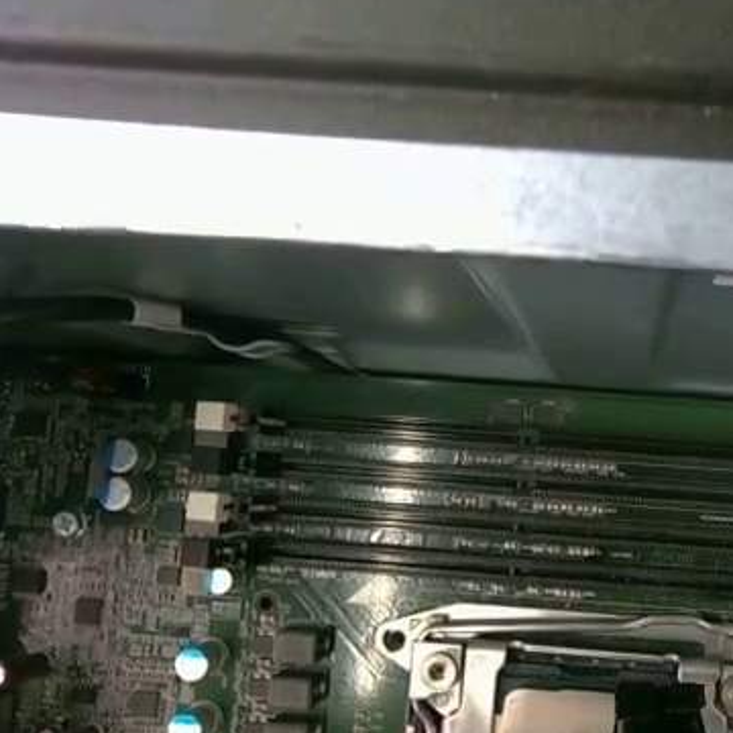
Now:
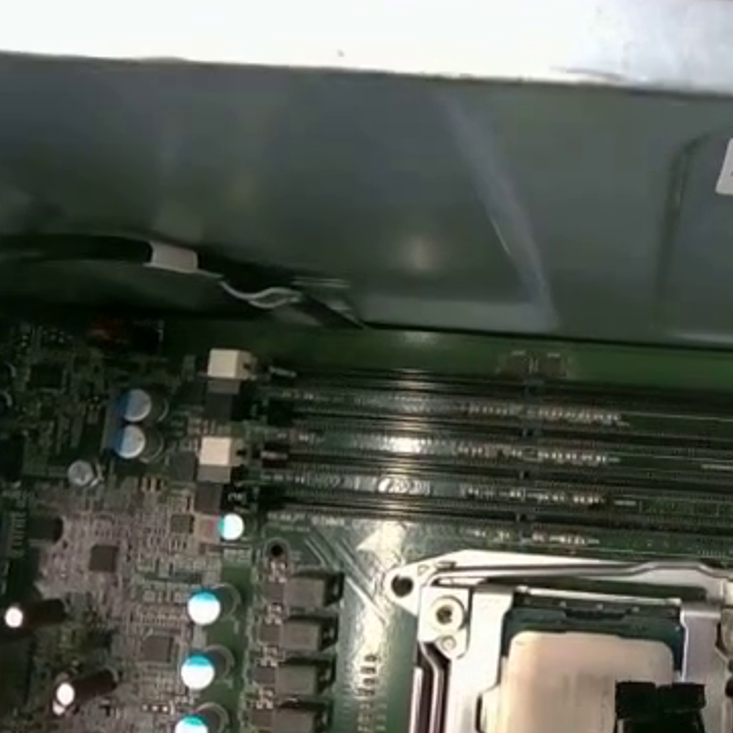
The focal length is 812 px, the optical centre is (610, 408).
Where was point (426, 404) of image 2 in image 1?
[418, 454]
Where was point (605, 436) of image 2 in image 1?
[601, 488]
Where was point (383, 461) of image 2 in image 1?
[375, 512]
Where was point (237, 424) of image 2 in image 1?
[224, 477]
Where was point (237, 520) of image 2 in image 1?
[225, 574]
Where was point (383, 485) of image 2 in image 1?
[375, 537]
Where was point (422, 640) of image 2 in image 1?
[414, 697]
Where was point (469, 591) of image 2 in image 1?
[462, 646]
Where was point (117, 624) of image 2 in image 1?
[102, 678]
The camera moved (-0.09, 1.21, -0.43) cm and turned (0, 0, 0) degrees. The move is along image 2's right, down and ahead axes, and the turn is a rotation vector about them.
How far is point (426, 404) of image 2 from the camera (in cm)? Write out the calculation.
Match in image 1: (418, 454)
Lens distortion: small
Without the rotation = (418, 454) rotated by (0, 0, 0) degrees = (418, 454)
Shift in y = 454 − 404 = 50 px
Pixels from centre = 454 − 408 = 46 px
Depth = (focal length × move down − pixels from centre × move ahead) ÷ shift = (812 × 1.21 − 46 × (-0.43)) ÷ 50 = (982.52 − (-19.78)) ÷ 50 = 1002.3 ÷ 50 = 20.0 cm
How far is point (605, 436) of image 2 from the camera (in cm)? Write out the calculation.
Match in image 1: (601, 488)
Lens distortion: small
Without the rotation = (601, 488) rotated by (0, 0, 0) degrees = (601, 488)
Shift in y = 488 − 436 = 52 px
Pixels from centre = 488 − 408 = 80 px
Depth = (focal length × move down − pixels from centre × move ahead) ÷ shift = (812 × 1.21 − 80 × (-0.43)) ÷ 52 = (982.52 − (-34.4)) ÷ 52 = 1016.92 ÷ 52 = 19.6 cm
